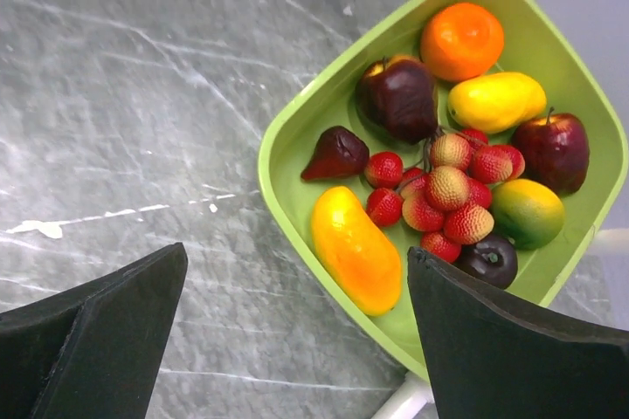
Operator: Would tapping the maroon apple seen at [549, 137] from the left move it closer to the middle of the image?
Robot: no
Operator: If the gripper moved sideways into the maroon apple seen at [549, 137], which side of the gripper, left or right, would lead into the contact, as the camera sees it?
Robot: right
